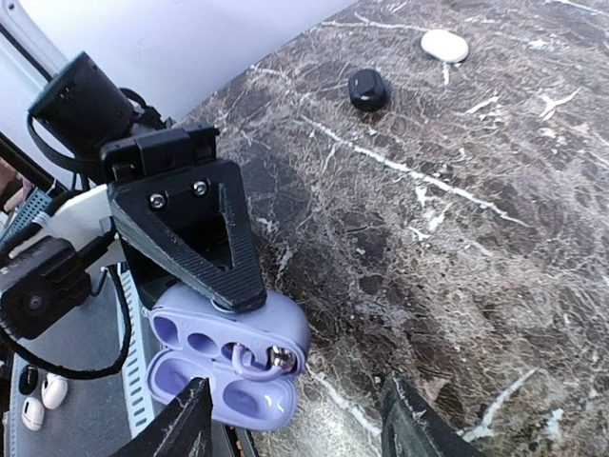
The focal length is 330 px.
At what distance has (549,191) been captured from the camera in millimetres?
188

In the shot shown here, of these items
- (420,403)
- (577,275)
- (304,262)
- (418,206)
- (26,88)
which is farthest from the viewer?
(26,88)

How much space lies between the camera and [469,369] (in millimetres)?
161

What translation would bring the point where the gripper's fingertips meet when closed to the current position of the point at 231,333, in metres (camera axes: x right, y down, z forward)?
(-0.023, -0.015, 0.016)

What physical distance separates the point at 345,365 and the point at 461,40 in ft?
1.163

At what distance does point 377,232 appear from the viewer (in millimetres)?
243

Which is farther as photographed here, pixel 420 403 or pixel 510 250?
pixel 510 250

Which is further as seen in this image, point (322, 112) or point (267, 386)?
point (322, 112)

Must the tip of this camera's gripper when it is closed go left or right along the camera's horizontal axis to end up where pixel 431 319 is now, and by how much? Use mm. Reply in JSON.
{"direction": "right", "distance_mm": 86}

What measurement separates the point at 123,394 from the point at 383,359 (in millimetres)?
255

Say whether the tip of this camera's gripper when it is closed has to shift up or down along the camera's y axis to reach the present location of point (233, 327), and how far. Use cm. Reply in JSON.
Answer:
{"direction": "up", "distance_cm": 1.8}

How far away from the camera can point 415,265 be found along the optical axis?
0.704 ft

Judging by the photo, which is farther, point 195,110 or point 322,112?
point 195,110

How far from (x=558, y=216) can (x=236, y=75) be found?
1.983ft

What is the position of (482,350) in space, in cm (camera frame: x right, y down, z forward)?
(11.1, 7.2, 16.3)

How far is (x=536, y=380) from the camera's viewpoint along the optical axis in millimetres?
137

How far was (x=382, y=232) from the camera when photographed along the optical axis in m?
0.242

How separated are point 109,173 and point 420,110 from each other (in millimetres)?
278

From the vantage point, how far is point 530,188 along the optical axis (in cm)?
19.7

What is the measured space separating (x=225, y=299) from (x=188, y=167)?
0.077 meters

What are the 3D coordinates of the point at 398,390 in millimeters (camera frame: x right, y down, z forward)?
(29, 45, 81)

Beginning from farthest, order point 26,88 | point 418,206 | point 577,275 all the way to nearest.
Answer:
point 26,88 > point 418,206 > point 577,275

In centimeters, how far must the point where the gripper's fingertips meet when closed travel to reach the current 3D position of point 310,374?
12.3

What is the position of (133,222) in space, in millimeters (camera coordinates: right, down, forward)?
(-68, -3, 127)

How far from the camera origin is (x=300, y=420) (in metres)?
0.191

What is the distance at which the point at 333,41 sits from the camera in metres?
0.467

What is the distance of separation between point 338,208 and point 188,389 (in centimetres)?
21.3
